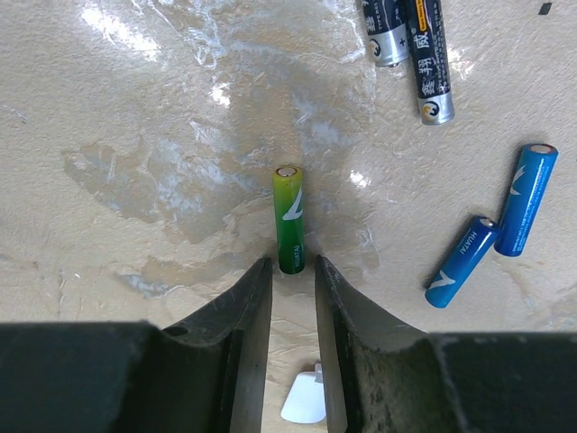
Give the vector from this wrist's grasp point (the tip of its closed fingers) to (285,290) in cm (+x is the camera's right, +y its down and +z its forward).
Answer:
(-0.3, 1.3, 1.0)

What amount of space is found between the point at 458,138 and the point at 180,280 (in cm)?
12.4

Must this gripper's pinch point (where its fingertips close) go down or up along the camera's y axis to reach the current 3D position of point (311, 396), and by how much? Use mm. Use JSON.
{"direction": "down", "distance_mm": 80}

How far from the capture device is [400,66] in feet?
0.35

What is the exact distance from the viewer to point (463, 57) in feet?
0.35

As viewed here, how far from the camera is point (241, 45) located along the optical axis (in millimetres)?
103

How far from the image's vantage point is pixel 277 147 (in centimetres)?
12.1

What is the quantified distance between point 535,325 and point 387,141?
0.13 m

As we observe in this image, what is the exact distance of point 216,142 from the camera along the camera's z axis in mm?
120

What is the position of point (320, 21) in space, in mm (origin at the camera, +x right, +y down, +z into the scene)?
(7, -57, 100)

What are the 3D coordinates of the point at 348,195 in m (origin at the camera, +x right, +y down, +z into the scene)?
(0.020, -0.010, 0.132)

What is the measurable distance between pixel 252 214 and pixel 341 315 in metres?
0.06

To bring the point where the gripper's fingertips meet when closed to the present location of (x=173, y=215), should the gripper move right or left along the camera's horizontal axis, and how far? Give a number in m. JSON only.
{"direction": "left", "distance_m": 0.046}

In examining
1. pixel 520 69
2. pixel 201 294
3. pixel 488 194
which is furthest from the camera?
pixel 201 294

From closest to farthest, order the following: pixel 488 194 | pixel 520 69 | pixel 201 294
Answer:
pixel 520 69, pixel 488 194, pixel 201 294

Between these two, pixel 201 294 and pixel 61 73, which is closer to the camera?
pixel 61 73

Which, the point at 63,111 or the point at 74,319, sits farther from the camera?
the point at 74,319

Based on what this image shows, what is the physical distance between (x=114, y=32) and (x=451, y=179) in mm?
119

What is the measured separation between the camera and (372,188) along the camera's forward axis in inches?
5.14

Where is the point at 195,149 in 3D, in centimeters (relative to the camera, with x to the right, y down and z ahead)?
(-3.4, -2.5, 12.1)

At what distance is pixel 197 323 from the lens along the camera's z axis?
0.08 metres

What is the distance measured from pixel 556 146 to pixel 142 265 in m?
0.17

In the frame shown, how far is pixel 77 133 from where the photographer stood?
11.8 centimetres

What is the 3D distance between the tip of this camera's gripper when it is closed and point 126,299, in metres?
0.08

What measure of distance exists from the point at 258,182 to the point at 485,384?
107mm

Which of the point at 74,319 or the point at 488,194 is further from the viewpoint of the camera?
the point at 74,319

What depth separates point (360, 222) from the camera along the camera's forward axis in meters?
0.14
